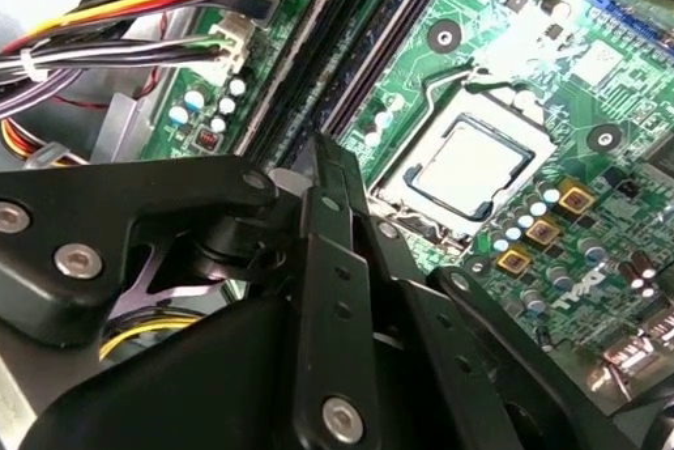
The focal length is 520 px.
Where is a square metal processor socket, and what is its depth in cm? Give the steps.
Pixel: (463, 166)
Edges: (419, 212), (516, 108)
Size in the image = sqrt((516 - 419)^2 + (212 - 108)^2) = 142 px
True size ≈ 5.6 cm
Distance from the camera = focal length * true size / size in the image = 520 * 5.6 / 142 = 20.5 cm
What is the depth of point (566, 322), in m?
0.247
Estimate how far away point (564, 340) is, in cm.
25.1
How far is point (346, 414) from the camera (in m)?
0.066
